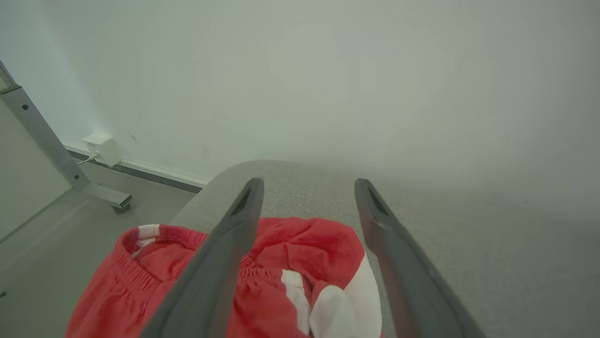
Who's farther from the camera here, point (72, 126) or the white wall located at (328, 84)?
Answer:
Point (72, 126)
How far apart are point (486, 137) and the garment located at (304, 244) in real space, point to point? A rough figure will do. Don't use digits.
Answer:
Three hundred fifty-six millimetres
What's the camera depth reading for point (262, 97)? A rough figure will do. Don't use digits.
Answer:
Four hundred forty-seven millimetres
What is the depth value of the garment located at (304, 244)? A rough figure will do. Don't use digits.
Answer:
One hundred ninety-one millimetres
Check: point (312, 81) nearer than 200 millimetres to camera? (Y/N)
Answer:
N
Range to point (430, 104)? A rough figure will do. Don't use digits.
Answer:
Three hundred fifty-seven millimetres
